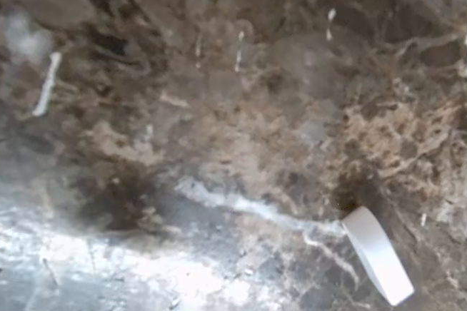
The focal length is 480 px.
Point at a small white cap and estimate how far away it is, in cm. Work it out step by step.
Position in the image: (369, 240)
Opposite edges: (354, 210), (401, 302)
Size in the image = √((401 − 354)² + (302 − 210)²) = 103 px
Physical size ≈ 2.5 cm
Depth = focal length × physical size ÷ size in the image = 480 × 2.5 ÷ 103 = 11.7 cm
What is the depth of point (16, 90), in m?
0.089
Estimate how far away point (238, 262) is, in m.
0.122
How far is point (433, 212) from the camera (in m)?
0.137
